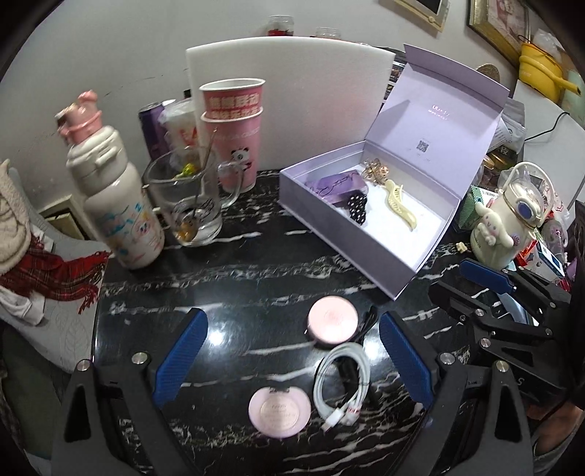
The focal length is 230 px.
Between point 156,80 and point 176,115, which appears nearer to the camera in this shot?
point 176,115

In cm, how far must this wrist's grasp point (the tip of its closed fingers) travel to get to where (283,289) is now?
12.4

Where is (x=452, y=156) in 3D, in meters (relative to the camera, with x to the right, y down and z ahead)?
(0.285, -0.160, 0.297)

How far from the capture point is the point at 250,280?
258 millimetres

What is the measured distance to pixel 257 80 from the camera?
0.25 meters

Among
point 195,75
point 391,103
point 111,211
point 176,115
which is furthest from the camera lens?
point 391,103

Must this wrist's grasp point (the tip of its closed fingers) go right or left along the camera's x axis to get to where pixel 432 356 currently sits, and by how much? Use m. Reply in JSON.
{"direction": "right", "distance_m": 0.055}

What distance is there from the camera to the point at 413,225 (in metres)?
0.32

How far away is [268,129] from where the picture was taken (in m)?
0.34

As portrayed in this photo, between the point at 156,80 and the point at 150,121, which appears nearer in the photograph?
the point at 150,121

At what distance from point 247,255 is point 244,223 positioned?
0.06 meters

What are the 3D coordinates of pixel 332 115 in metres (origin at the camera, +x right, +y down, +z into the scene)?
(0.073, -0.232, 0.339)

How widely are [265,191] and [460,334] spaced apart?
0.36 metres

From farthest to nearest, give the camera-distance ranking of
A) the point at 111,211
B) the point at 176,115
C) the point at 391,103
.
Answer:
1. the point at 391,103
2. the point at 176,115
3. the point at 111,211

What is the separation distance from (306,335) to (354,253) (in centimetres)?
11.6

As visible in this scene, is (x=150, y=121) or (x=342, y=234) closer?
(x=342, y=234)

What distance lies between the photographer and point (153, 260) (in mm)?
257

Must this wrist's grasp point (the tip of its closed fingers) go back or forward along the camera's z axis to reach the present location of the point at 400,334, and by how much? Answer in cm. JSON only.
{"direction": "back", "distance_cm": 4.4}

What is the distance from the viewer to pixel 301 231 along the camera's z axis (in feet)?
1.02

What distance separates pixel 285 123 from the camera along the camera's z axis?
13.15 inches

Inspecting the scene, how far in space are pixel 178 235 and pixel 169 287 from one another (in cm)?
6.7

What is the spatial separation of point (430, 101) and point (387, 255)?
33.7cm

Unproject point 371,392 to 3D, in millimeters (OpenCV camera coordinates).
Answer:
(81, 146, 181)

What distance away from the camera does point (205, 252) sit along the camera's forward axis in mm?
280

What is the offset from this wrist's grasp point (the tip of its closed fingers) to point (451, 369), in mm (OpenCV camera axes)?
(59, 10, -73)

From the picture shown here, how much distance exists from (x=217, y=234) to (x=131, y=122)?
0.48 metres

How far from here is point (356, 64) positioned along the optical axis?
264 millimetres
